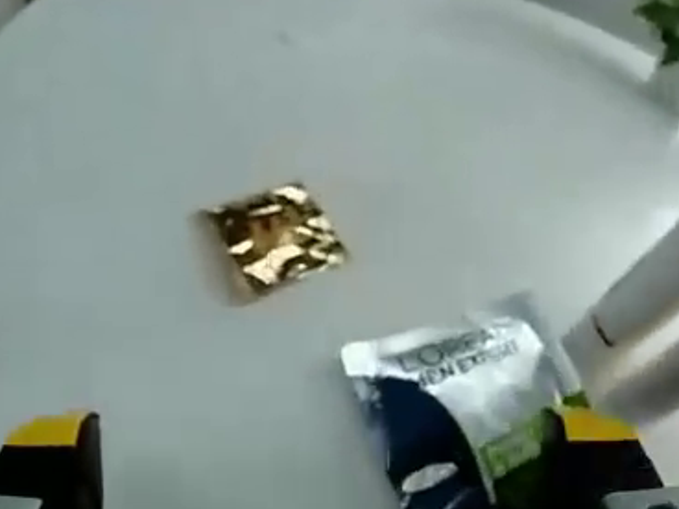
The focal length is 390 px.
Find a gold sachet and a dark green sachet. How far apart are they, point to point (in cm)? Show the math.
Gold sachet: pixel (273, 238), depth ≈ 20.4 cm
Dark green sachet: pixel (464, 471), depth ≈ 13.4 cm
Difference in the image plane ≈ 12.7 cm
Depth difference = 20.4 - 13.4 = 7.0 cm
Total distance = sqrt(difference in the image plane^2 + depth difference^2) = sqrt(12.7^2 + 7.0^2) = 14.5 cm
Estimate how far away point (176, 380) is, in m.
0.152
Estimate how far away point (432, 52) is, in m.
0.393
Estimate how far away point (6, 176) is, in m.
0.215
